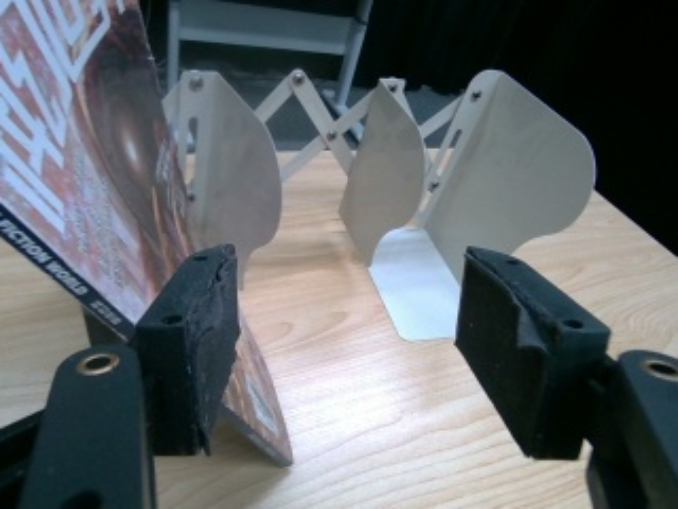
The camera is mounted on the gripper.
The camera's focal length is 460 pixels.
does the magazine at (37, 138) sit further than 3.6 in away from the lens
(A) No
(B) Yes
(B) Yes
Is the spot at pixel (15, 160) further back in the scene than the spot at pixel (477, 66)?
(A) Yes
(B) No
(B) No
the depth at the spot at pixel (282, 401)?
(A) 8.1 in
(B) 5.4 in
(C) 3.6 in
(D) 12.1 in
(D) 12.1 in
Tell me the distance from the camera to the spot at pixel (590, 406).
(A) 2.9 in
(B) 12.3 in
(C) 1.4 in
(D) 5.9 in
(A) 2.9 in
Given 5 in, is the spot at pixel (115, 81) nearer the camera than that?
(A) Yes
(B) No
(B) No
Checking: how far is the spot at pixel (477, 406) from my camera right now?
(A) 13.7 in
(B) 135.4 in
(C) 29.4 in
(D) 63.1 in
(A) 13.7 in
